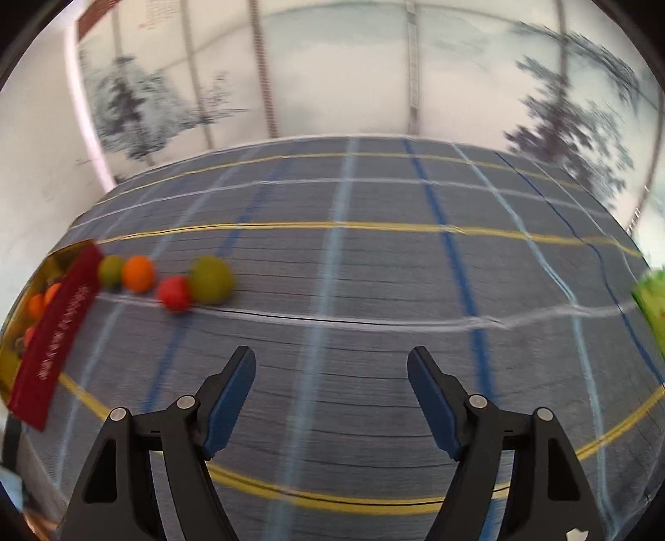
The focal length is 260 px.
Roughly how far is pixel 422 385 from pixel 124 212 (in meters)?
0.544

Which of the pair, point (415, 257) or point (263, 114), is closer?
point (415, 257)

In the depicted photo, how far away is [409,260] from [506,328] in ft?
0.308

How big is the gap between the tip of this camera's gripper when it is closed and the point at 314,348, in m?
0.027

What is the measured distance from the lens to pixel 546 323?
141 millimetres

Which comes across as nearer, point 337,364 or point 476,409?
point 476,409

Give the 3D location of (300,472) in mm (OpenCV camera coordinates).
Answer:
(-15, 95, 102)

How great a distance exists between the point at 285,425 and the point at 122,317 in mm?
189

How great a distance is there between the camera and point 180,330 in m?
0.168

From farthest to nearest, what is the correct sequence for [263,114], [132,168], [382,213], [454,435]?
[132,168] > [263,114] > [382,213] > [454,435]

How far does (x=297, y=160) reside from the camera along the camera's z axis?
387 millimetres

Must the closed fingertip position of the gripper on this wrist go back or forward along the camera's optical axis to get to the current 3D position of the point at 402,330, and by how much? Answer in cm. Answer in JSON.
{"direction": "forward", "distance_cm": 2.7}

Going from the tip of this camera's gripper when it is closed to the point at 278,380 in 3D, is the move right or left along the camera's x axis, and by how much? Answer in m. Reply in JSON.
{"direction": "left", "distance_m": 0.032}

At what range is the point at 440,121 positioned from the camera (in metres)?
0.652

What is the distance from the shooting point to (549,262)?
18.4 cm

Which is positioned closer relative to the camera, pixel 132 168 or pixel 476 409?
pixel 476 409

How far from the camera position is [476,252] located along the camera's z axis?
0.200 m

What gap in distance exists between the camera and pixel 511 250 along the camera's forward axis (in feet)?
0.653

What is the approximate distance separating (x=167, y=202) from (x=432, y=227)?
0.395 meters

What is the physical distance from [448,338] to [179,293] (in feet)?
0.622

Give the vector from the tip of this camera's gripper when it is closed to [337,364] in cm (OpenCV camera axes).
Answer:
(0.3, 1.2, 1.5)

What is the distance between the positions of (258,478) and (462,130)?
92.4 cm

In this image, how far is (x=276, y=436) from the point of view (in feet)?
0.381

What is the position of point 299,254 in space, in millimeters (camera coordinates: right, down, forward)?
(-26, -24, 215)

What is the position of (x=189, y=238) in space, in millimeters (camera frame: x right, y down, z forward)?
(-160, -49, 255)

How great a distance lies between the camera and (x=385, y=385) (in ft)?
0.434

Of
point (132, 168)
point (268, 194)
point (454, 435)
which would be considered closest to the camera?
point (454, 435)
